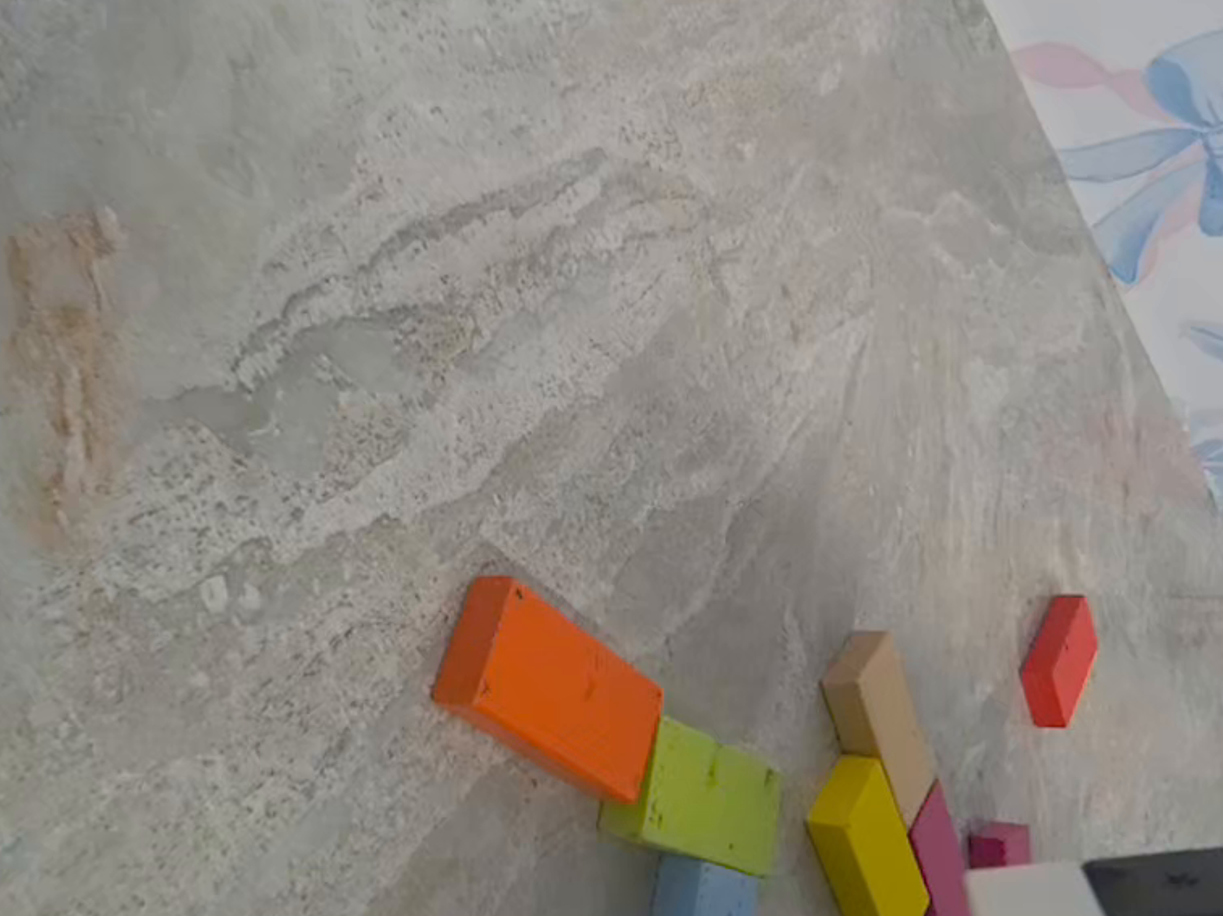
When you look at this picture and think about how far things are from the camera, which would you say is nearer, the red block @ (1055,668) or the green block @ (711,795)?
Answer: It's the green block.
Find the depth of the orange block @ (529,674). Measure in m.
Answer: The camera is 0.240 m from the orange block @ (529,674).
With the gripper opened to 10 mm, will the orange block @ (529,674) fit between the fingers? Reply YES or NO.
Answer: NO
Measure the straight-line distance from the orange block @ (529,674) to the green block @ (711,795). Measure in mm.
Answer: roughly 74 mm
